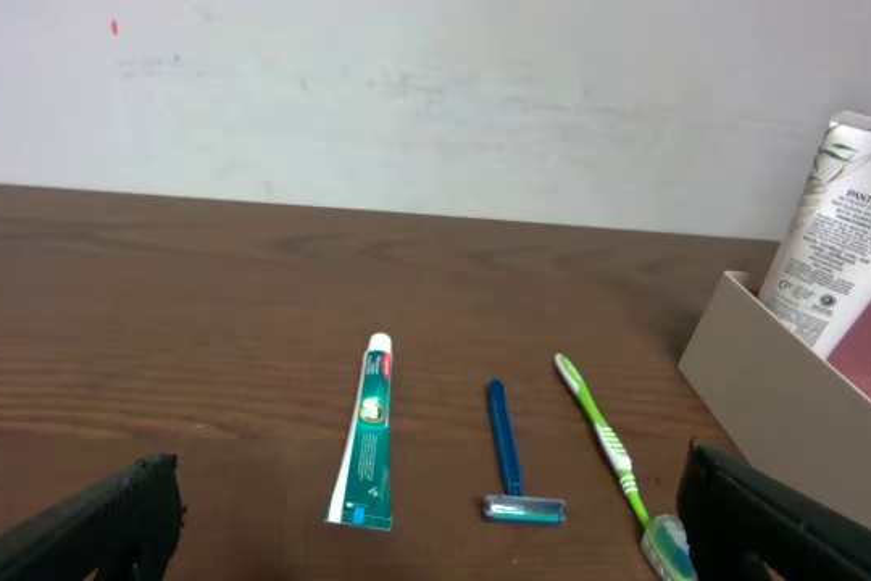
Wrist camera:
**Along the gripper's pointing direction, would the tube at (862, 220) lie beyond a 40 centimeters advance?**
nope

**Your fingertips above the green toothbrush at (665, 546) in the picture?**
yep

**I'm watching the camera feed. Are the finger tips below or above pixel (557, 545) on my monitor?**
above

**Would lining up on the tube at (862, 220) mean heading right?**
yep

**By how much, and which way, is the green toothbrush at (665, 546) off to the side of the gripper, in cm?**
right by 12.5

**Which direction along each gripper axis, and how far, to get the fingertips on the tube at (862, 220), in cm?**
right by 25.4, down by 2.2, forward by 21.5

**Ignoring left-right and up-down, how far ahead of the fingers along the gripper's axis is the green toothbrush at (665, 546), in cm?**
10.9

